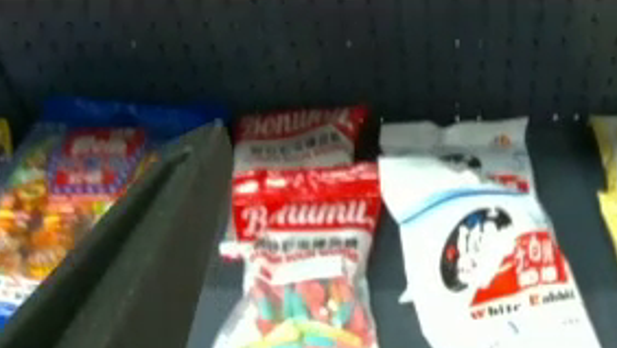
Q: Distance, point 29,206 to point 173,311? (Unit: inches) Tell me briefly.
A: In the real scene, point 29,206 and point 173,311 are separated by 20.5 in, point to point.
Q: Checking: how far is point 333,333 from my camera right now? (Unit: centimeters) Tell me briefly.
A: Along the camera's viewing axis, point 333,333 is 50.3 cm out.
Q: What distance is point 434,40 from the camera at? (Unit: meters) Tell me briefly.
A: The camera sees point 434,40 at a depth of 0.581 m.
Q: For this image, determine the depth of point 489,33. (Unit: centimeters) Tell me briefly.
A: The distance from the camera to point 489,33 is 56.9 cm.
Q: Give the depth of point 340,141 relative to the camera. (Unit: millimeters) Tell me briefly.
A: Point 340,141 is at a depth of 613 mm.
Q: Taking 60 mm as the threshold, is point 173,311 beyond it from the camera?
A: yes
